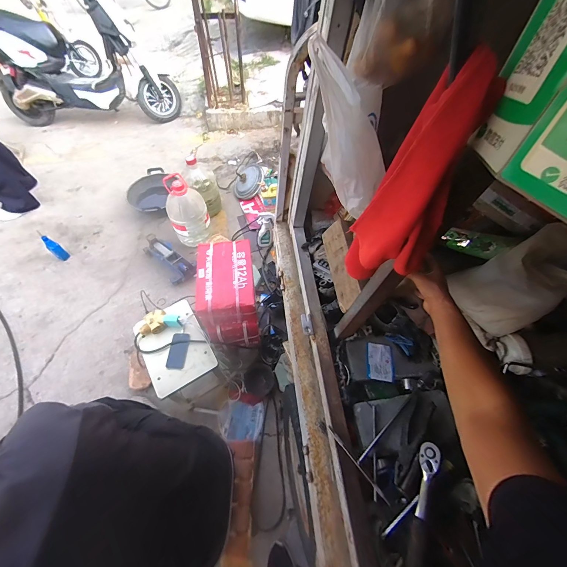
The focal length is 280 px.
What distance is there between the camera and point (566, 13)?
214mm

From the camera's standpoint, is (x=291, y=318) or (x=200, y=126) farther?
(x=200, y=126)

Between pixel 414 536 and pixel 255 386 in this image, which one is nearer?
pixel 414 536

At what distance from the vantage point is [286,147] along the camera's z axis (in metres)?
0.80

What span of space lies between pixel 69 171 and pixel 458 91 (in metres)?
2.59

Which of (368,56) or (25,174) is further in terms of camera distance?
(25,174)

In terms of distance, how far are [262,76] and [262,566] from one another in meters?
3.06

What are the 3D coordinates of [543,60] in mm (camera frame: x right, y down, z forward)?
(209, -180, 226)

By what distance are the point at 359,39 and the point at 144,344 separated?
1120 mm

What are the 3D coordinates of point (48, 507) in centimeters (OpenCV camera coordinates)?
(-40.5, 38.6, 49.7)

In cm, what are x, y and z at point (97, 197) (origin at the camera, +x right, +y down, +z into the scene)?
(-129.8, -60.4, 192.6)

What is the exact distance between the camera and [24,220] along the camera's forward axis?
1.81m

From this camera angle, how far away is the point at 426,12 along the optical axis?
1.489 ft

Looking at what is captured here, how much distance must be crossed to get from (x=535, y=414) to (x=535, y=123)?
74.2cm

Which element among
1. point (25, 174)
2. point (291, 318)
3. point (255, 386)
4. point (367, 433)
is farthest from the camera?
point (25, 174)

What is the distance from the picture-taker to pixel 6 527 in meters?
0.45

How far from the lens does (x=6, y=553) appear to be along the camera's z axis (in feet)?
1.47

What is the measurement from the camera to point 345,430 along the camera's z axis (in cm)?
66.8

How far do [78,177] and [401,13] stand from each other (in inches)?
91.69

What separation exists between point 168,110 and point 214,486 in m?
2.64

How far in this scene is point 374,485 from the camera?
2.027ft

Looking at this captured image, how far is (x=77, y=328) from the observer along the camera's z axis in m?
1.48

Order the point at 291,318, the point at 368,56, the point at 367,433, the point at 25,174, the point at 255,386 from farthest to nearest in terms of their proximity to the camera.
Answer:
1. the point at 25,174
2. the point at 255,386
3. the point at 291,318
4. the point at 367,433
5. the point at 368,56
